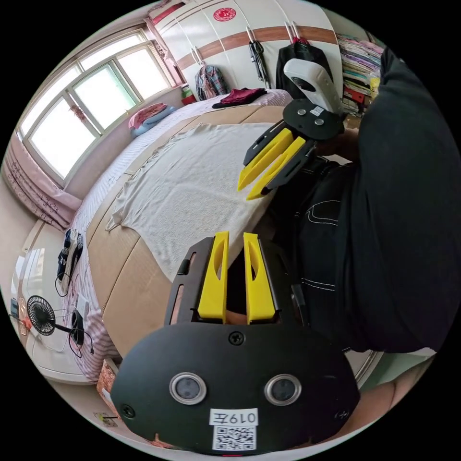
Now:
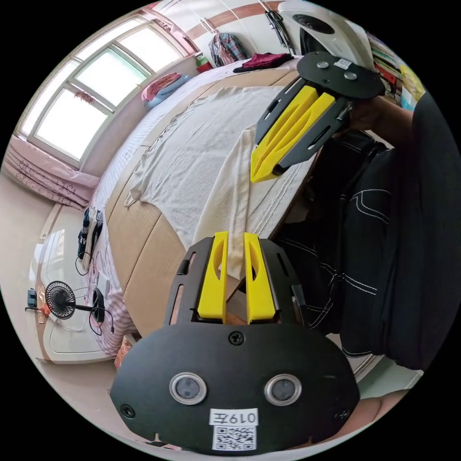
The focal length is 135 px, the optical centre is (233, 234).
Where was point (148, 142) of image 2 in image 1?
[131, 170]
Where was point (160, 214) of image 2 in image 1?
[139, 237]
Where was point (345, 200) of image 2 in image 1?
[298, 216]
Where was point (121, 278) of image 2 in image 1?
[100, 299]
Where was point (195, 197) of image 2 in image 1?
[169, 222]
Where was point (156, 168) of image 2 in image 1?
[137, 196]
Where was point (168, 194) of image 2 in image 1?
[146, 220]
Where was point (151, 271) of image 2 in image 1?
[130, 289]
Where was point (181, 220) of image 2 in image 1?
[156, 242]
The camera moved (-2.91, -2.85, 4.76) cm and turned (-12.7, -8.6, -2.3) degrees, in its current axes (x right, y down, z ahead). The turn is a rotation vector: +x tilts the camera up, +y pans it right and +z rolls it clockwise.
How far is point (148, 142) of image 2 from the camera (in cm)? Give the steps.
In image 1: (131, 170)
Lens distortion: too large to triangulate
Depth by eye ≈ 69.5 cm
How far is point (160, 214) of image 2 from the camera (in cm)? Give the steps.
In image 1: (139, 237)
Lens distortion: too large to triangulate
Depth by eye ≈ 37.0 cm
